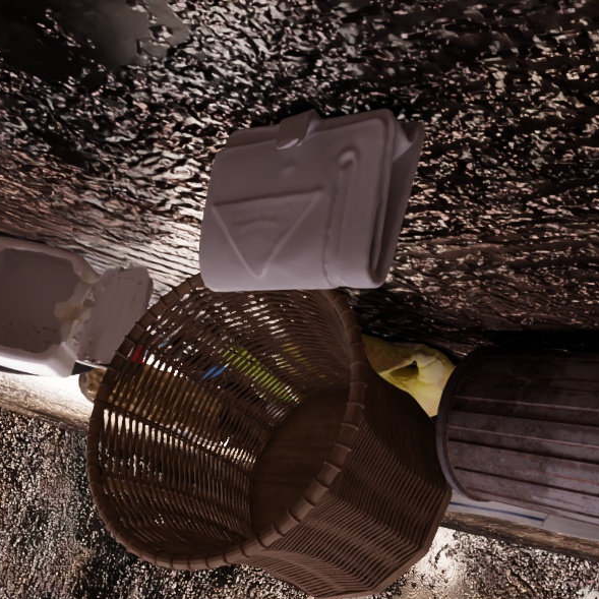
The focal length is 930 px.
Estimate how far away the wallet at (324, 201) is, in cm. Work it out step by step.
Edges: (206, 197), (409, 197)
Physical size parallel to the image plane ~ 9.5 cm
Apparent size = 409 - 206 = 203 px
Distance from the camera = focal length * physical size / apparent size = 930 * 9.5 / 203 = 43.5 cm
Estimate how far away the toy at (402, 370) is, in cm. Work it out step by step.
Edges: (361, 334), (440, 399)
Physical size parallel to the image plane ~ 9.3 cm
Apparent size = sqrt((440 - 361)**2 + (399 - 334)**2) = 102 px
Distance from the camera = focal length * physical size / apparent size = 930 * 9.3 / 102 = 84.8 cm
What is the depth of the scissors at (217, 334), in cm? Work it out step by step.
Edges: (136, 356), (280, 383)
Physical size parallel to the image plane ~ 13.7 cm
Apparent size = sqrt((280 - 136)**2 + (383 - 356)**2) = 147 px
Distance from the camera = focal length * physical size / apparent size = 930 * 13.7 / 147 = 86.7 cm
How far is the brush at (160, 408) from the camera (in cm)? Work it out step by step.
Edges: (100, 385), (239, 428)
Physical size parallel to the image plane ~ 20.2 cm
Apparent size = sqrt((239 - 100)**2 + (428 - 385)**2) = 145 px
Distance from the camera = focal length * physical size / apparent size = 930 * 20.2 / 145 = 129.6 cm
